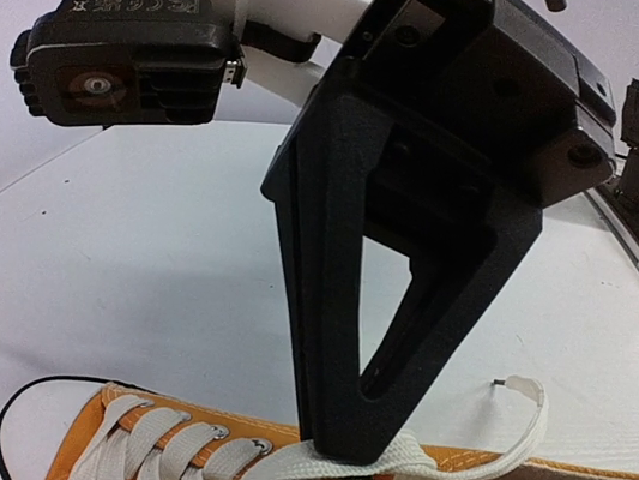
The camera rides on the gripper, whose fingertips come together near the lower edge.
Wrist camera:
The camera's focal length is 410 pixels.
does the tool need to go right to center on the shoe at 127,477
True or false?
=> false
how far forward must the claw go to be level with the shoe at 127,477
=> approximately 0.8 centimetres
